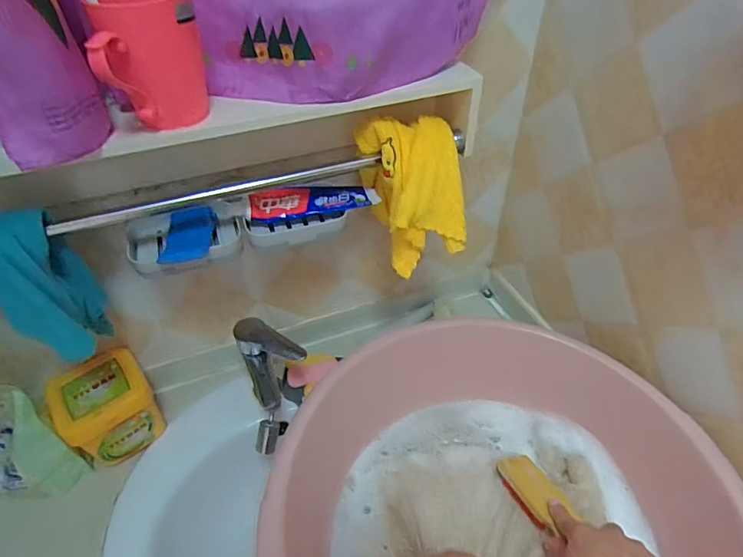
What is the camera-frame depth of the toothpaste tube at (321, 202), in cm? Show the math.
Edges: (249, 211), (376, 192)
Real size across the view ~ 16.1 cm
Apparent size = sqrt((376 - 249)**2 + (211 - 192)**2) = 128 px
Focal length ~ 470 px
Depth = focal length * real size / apparent size = 470 * 16.1 / 128 = 59.1 cm
